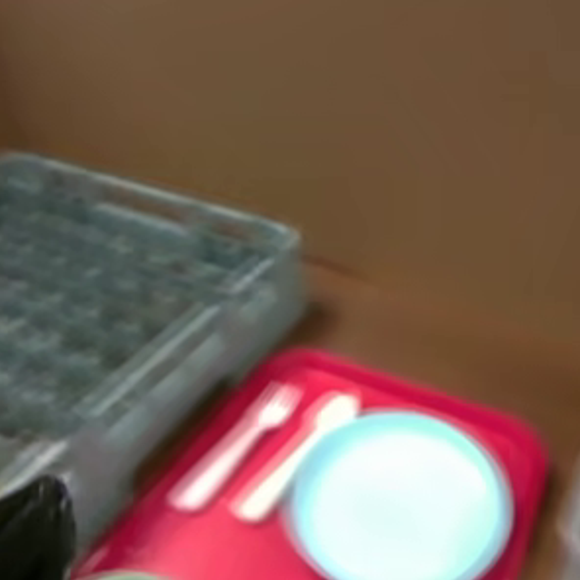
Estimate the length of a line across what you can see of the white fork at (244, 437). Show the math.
Actual size ≈ 15.9 cm
Edge pixels: (178, 508), (292, 387)
Size in pixels = √((292 − 178)² + (508 − 387)²) = 166 px
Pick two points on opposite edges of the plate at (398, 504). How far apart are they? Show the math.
Actual size ≈ 18.2 cm
Edge pixels: (297, 481), (508, 534)
Size in pixels = √((508 − 297)² + (534 − 481)²) = 218 px
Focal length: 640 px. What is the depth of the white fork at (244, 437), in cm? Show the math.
Depth = focal length × actual size ÷ size in pixels = 640 × 15.9 ÷ 166 = 61.3 cm
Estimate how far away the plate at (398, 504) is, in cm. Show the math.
Depth = focal length × actual size ÷ size in pixels = 640 × 18.2 ÷ 218 = 53.4 cm
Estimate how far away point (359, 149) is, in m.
0.73
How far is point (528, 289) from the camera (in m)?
0.72
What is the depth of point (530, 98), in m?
0.60
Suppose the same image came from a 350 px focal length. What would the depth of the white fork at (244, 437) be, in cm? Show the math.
Depth = focal length × actual size ÷ size in pixels = 350 × 15.9 ÷ 166 = 33.5 cm
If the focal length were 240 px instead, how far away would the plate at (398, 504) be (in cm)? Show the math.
Depth = focal length × actual size ÷ size in pixels = 240 × 18.2 ÷ 218 = 20.0 cm
